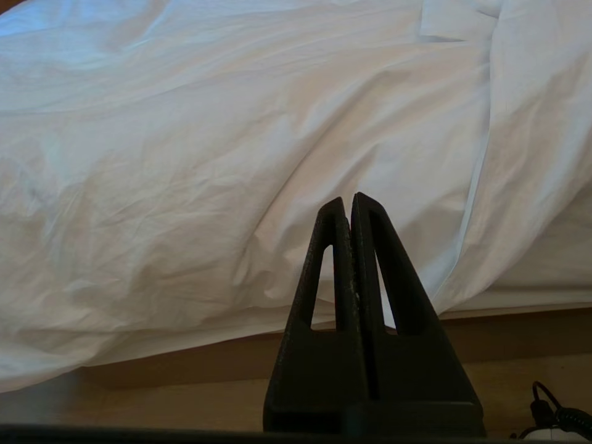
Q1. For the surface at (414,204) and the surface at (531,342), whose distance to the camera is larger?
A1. surface at (531,342)

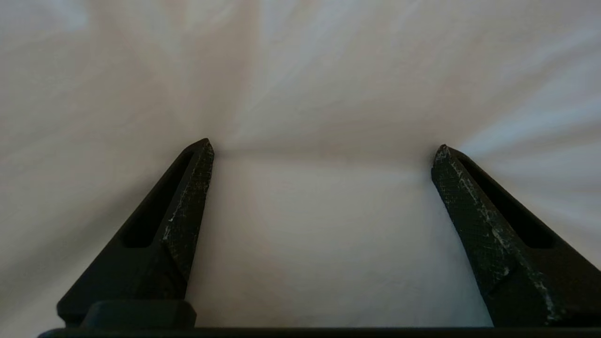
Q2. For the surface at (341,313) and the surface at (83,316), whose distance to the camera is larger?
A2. surface at (341,313)

